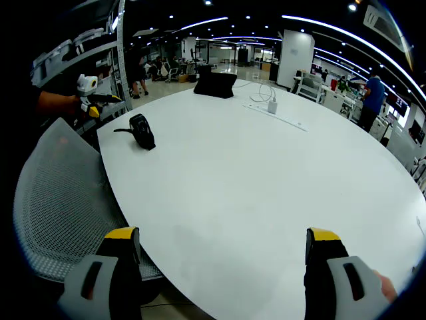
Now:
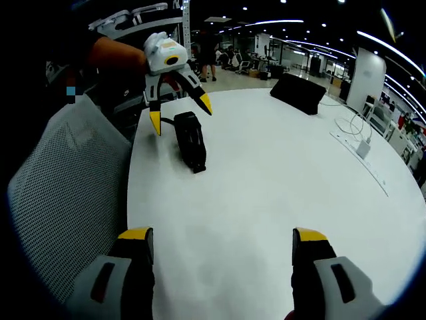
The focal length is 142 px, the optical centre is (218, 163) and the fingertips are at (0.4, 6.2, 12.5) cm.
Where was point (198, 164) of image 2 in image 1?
[150, 144]
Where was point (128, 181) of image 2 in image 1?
[108, 178]
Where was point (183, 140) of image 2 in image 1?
[137, 132]
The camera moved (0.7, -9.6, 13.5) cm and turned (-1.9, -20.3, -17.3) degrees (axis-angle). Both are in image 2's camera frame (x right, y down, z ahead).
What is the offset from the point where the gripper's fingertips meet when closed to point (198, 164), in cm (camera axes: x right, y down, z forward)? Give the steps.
Match in image 1: (150, 144)
Lens distortion: too large to triangulate
Estimated depth: about 25.3 cm
Right of the camera = (x - centre x) * depth / focal length = (198 - 218) * 25.3 / 142 = -3.6 cm
Down from the camera = (y - centre y) * depth / focal length = (164 - 163) * 25.3 / 142 = 0.2 cm
From the fingertips = (right, down, depth) - fingertips = (-3.6, 0.2, 25.3) - (0.4, 6.2, 12.5) = (-4.0, -6.0, 12.8) cm
Between the fingers? no
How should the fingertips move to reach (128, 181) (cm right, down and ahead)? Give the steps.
Match in image 1: (108, 178)
Lens distortion: too large to triangulate
Estimated depth: about 24.6 cm
Right of the camera: about -18.3 cm
Down from the camera: about 3.6 cm
From the fingertips = (right, down, depth) - fingertips = (-18.3, 3.6, 24.6) - (0.4, 6.2, 12.5) = (-18.7, -2.6, 12.1) cm
Between the fingers? no
